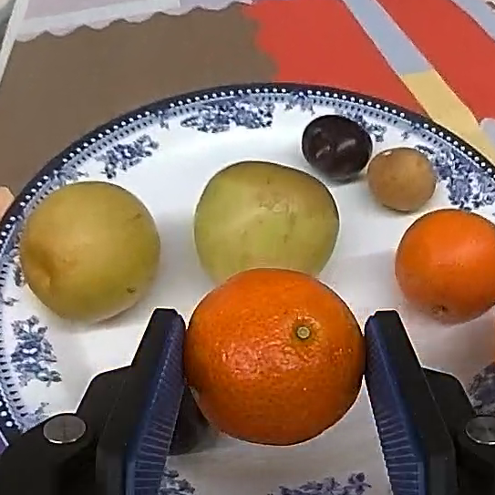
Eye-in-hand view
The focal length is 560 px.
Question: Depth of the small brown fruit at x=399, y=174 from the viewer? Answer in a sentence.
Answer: The scene depth at the small brown fruit at x=399, y=174 is 0.219 metres.

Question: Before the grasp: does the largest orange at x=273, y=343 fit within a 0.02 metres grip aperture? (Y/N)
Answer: N

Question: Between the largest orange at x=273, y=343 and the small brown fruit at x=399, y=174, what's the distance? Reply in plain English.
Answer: Straight-line distance, the largest orange at x=273, y=343 to the small brown fruit at x=399, y=174: 0.131 metres.

